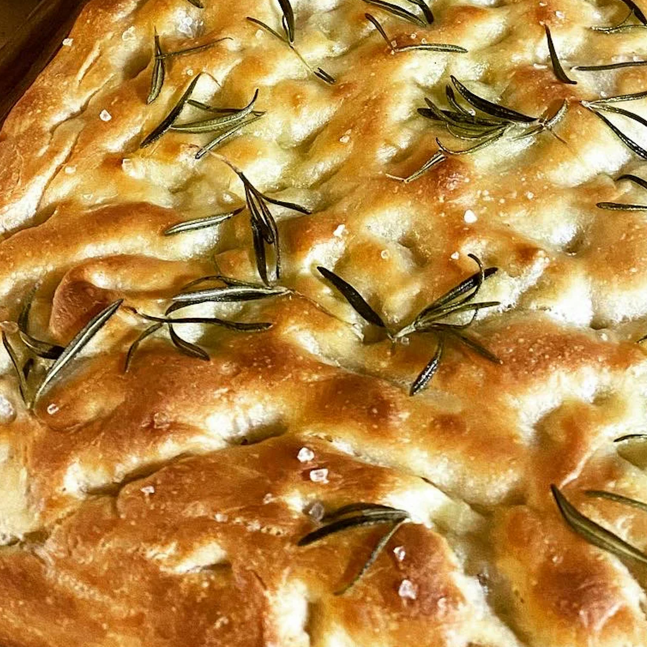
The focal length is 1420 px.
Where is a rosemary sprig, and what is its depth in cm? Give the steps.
Location: (429, 318)
Edge pixels: (318, 271), (501, 360)
Apparent size = √((501 − 318)² + (360 − 271)²) = 203 px
Physical size ≈ 4.8 cm
Distance = focal length × physical size / apparent size = 1420 × 4.8 / 203 = 33.6 cm
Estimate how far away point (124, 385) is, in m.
0.34
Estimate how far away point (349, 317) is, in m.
0.34
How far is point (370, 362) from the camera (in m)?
0.34
